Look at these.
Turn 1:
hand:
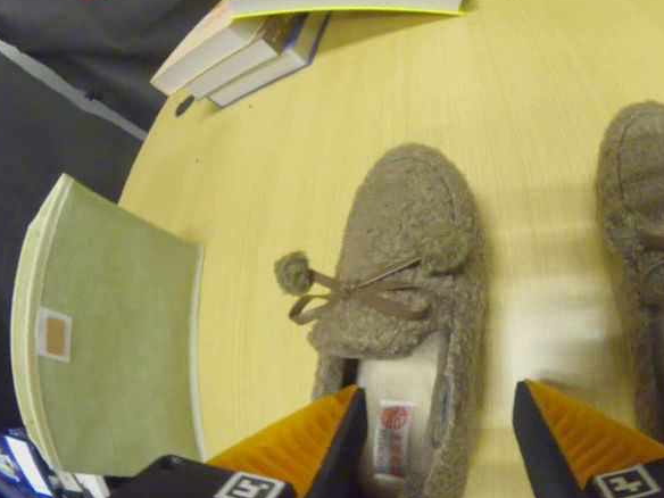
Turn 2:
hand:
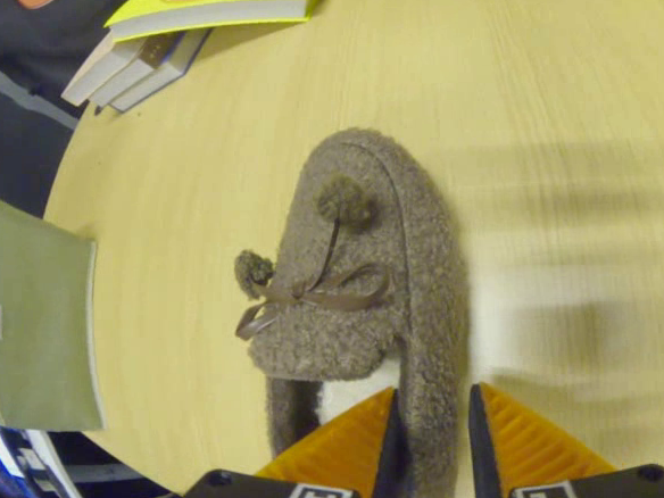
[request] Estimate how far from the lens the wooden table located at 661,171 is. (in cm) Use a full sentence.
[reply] In this image, the depth of the wooden table located at 661,171 is roughly 15.0 cm.
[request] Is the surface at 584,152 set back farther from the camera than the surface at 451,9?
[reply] no
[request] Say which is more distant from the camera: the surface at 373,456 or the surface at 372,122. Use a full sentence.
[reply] Comparing how far the surface at 373,456 and the surface at 372,122 are from the camera, the farther is the surface at 372,122.
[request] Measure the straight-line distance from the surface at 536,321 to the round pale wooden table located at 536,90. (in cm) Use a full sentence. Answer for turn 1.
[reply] The actual distance between the surface at 536,321 and the round pale wooden table located at 536,90 is close to 20.4 cm.
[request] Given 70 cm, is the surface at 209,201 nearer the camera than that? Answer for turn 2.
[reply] yes
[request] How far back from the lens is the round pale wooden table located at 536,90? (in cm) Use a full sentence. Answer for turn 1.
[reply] The round pale wooden table located at 536,90 appears at a camera distance of 23.4 cm.
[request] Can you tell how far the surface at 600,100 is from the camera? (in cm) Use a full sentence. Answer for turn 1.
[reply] The camera is separated from the surface at 600,100 by 19.9 cm.
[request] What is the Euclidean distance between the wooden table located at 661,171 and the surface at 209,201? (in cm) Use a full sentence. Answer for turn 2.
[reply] The distance of the wooden table located at 661,171 from the surface at 209,201 is about 34.7 cm.
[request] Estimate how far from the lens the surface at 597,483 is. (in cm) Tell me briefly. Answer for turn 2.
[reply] The depth of the surface at 597,483 is 5.3 cm.
